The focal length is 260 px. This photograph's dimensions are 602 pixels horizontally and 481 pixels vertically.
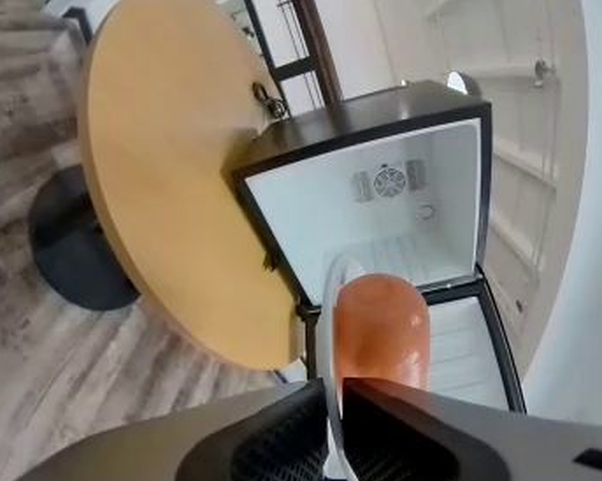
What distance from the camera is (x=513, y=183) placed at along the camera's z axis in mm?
3248

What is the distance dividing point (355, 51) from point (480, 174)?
4.114m

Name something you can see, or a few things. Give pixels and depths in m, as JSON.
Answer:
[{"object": "sausage", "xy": [378, 329], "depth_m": 0.111}]

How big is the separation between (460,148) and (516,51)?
11.452 ft

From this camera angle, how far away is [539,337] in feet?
5.333

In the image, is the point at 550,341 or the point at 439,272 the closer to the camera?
the point at 439,272

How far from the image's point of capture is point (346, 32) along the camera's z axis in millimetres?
3299

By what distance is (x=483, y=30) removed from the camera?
2549 millimetres

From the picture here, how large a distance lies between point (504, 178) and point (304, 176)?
13.721 ft

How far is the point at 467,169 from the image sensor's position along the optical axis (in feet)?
1.410

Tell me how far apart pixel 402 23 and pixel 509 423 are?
15.121 ft

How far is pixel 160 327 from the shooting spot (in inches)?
42.30

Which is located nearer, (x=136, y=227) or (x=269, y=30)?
(x=136, y=227)

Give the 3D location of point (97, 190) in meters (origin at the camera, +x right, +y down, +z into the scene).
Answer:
(-0.214, -0.053, 0.246)

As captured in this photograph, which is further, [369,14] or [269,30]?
[369,14]

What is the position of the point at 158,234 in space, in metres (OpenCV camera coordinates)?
(-0.178, -0.008, 0.318)

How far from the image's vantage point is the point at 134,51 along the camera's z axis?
0.982ft

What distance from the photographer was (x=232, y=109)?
1.867 ft
